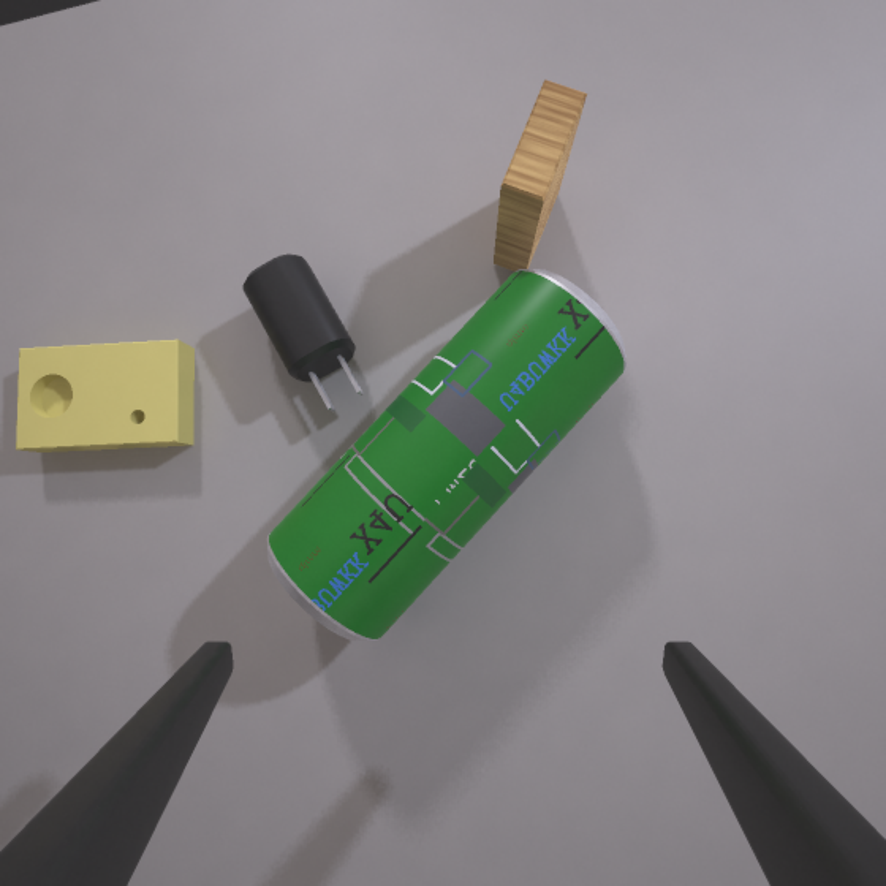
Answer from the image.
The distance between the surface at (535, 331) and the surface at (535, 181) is 46 mm.
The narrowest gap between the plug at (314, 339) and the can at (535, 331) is 16 mm.
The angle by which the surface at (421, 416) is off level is 27°.
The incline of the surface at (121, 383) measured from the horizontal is 0°.
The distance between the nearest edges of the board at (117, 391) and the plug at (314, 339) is 33 mm.
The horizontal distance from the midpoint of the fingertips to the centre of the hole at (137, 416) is 143 mm.
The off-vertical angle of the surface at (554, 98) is 90°.
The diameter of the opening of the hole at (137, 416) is 6 mm.
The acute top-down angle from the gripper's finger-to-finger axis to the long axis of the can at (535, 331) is 47°.
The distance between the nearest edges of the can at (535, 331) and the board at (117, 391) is 57 mm.
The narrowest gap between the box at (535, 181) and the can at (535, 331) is 11 mm.
